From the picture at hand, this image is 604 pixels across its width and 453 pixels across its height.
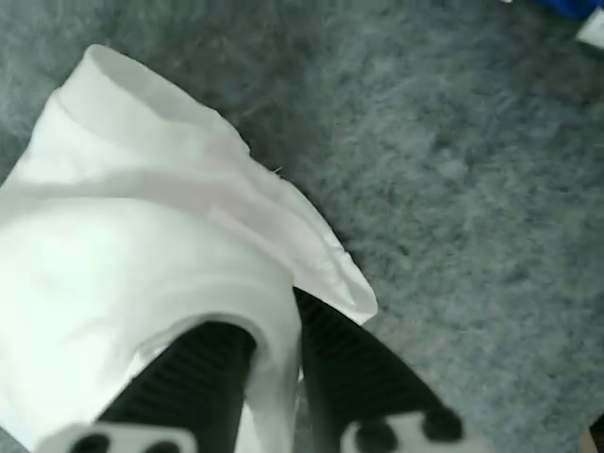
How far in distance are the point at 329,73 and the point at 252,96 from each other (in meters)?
0.03

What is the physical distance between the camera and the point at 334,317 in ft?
0.39

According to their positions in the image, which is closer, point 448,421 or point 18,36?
point 448,421

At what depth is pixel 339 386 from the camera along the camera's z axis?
0.303ft

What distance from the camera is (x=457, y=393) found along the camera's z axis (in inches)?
7.64

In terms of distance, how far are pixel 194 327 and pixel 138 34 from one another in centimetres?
11.1

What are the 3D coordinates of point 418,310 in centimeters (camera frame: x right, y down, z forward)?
(5.1, 3.6, 18.3)

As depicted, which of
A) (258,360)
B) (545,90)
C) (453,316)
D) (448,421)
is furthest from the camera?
(453,316)

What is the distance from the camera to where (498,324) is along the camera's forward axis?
0.18m

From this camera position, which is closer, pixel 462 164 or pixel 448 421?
pixel 448 421

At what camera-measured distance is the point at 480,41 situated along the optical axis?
0.15m

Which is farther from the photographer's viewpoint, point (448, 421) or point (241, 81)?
point (241, 81)

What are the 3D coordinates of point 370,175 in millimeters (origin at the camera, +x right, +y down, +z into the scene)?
(27, -21, 166)

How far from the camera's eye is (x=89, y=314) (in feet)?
0.43

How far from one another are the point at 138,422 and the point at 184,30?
0.13 metres

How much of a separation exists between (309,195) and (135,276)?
0.239 feet

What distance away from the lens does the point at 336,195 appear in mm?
169

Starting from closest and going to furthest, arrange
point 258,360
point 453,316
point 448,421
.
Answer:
point 448,421 < point 258,360 < point 453,316

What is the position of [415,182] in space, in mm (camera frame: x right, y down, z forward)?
(45, -18, 166)

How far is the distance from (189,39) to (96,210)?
7.1cm

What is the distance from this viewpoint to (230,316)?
11.7 cm

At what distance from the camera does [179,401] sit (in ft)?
0.28

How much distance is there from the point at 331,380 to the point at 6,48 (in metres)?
0.17
